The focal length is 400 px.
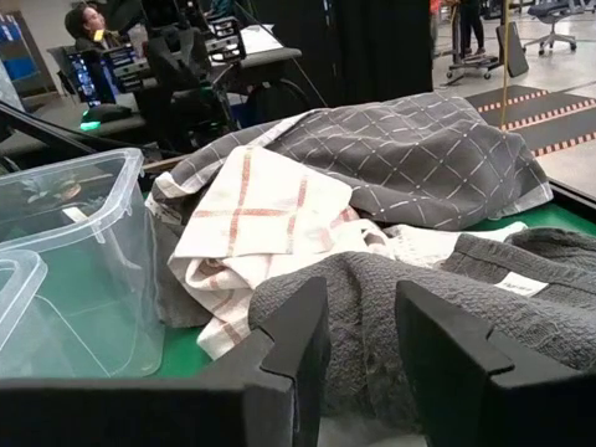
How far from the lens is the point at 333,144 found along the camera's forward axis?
46.2 cm

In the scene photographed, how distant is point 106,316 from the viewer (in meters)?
0.301

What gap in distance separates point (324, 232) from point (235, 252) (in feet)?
0.252

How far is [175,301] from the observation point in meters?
0.373

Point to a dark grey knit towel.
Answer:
[482, 309]

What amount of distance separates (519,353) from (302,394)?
36 mm

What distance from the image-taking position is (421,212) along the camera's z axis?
1.222 feet

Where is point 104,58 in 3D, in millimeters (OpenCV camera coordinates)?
(-594, -508, 1281)

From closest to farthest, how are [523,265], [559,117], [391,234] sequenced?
1. [523,265]
2. [391,234]
3. [559,117]

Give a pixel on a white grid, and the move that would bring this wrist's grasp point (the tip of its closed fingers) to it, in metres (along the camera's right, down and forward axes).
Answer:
[420,148], offset (0.107, -0.095, 0.294)

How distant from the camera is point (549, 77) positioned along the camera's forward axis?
13.063ft

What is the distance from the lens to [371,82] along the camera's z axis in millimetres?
2129

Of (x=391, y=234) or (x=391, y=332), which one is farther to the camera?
(x=391, y=234)

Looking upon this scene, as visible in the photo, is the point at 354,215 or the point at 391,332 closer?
the point at 391,332

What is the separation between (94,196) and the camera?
40.8 centimetres

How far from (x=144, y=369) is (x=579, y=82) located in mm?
4616

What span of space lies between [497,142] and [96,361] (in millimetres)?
413

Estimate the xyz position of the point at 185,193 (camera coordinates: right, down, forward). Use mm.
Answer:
(-119, -32, 439)

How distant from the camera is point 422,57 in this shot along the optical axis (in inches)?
81.09
